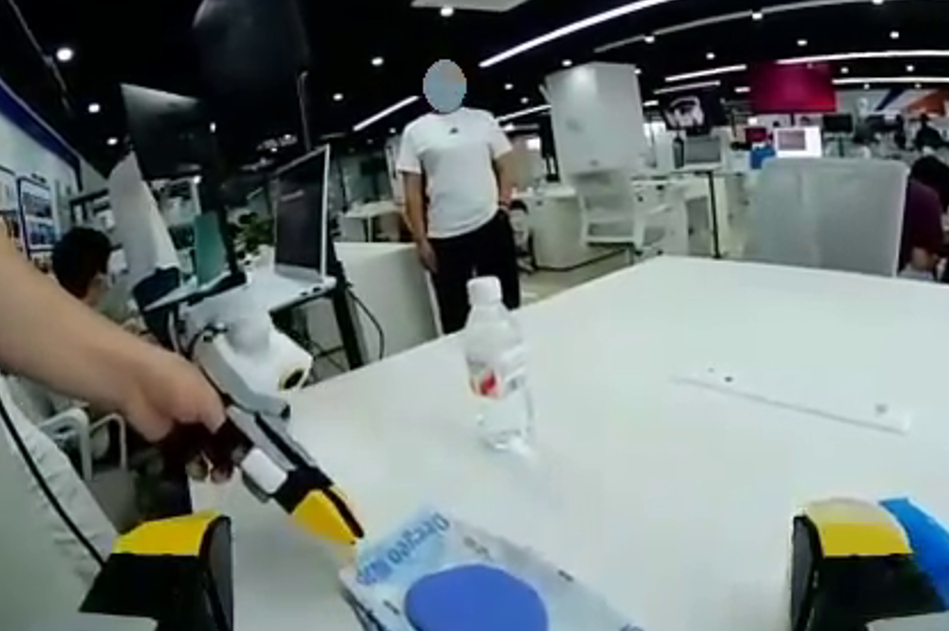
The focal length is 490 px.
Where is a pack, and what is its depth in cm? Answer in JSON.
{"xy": [492, 629], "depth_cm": 27.0}
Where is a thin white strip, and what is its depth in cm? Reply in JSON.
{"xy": [801, 398], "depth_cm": 46.7}
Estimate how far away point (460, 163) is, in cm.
190.0
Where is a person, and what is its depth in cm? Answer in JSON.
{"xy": [453, 184], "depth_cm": 190.7}
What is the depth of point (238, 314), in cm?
33.0
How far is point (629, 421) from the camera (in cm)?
51.0
